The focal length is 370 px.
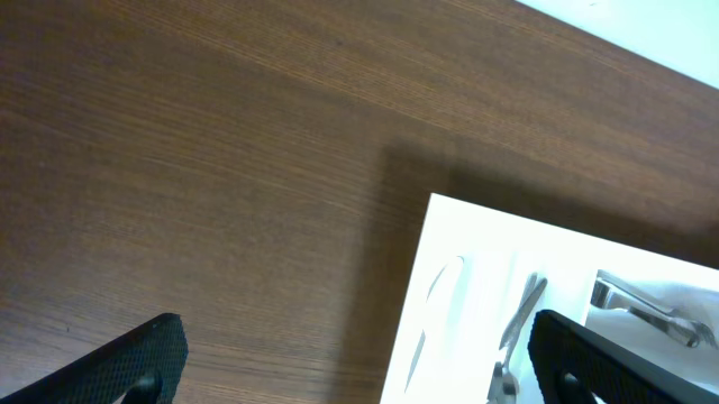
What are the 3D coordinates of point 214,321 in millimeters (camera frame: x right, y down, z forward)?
(-129, 103, 316)

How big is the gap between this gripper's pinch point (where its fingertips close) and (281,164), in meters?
0.250

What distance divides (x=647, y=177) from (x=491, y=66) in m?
0.225

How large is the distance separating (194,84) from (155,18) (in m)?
0.062

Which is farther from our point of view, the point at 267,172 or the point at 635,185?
the point at 635,185

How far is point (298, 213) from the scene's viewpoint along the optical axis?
0.329m

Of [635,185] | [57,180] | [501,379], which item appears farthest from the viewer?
[635,185]

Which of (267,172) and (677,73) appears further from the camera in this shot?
(677,73)

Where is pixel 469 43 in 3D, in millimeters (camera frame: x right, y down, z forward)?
(106, -159, 360)

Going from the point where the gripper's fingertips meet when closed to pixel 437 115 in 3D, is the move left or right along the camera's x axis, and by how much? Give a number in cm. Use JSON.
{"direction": "right", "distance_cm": 7.5}

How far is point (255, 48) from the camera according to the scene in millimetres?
319

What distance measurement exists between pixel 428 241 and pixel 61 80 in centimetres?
32.3

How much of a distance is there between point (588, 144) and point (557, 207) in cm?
7.8

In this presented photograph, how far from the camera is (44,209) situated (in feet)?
0.944

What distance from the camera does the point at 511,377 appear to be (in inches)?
14.64

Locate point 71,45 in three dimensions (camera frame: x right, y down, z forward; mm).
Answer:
(-233, -126, 289)

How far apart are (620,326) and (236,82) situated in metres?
0.469

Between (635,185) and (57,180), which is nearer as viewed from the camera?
(57,180)

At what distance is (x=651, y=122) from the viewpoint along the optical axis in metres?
0.408

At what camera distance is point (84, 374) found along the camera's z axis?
63 millimetres

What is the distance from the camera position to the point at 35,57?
285mm

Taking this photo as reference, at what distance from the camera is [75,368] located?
64mm

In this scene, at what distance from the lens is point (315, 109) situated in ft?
1.085

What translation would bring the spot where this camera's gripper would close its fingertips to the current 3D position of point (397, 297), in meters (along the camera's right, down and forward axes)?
(0.035, 0.058, 0.255)

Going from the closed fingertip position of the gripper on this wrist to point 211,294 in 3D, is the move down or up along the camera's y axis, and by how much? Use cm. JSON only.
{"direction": "down", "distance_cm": 4.6}

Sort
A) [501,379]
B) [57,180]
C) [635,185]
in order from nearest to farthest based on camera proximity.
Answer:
[57,180] → [501,379] → [635,185]

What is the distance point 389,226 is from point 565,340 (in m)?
0.267
